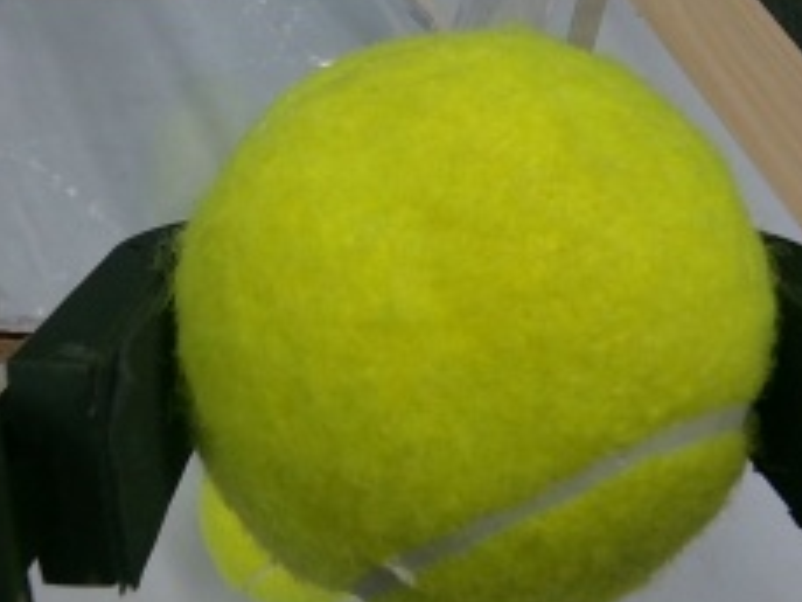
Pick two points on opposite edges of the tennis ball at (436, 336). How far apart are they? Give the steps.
Real span ≈ 6.3 cm
Opposite edges: (180, 354), (774, 314)
Span in the image = √((774 - 180)² + (354 - 314)²) = 595 px
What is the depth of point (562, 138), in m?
0.075
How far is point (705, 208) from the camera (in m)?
0.077
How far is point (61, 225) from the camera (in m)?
0.309
